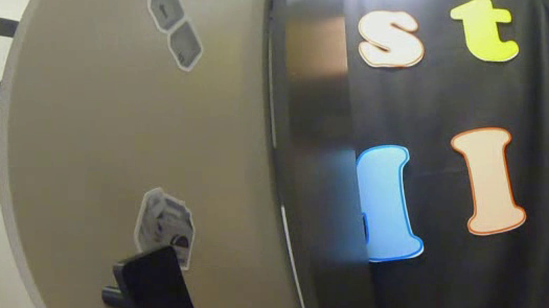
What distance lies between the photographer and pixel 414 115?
813 millimetres

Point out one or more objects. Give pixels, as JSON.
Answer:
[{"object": "black bar handle", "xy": [157, 305]}]

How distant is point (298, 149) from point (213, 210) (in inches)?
5.06

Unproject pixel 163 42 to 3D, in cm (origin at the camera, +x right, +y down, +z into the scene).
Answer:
(-7.6, -7.8, 19.4)

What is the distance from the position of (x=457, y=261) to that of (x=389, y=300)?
212mm

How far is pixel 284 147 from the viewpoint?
1.011 feet

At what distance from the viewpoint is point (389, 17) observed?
89.4 cm

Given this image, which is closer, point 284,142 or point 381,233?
point 284,142

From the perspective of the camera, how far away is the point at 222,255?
0.224 metres

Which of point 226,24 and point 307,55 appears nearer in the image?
point 226,24

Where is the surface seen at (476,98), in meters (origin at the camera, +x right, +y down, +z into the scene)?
(0.539, -0.189, 0.786)

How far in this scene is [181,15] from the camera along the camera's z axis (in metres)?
0.208

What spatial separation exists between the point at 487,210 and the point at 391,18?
2.294ft

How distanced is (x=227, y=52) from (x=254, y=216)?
0.495ft

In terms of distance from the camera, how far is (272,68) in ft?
1.033

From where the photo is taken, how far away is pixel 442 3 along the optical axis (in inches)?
34.57

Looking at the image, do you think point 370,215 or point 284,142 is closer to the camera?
point 284,142

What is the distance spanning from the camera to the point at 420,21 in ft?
2.875
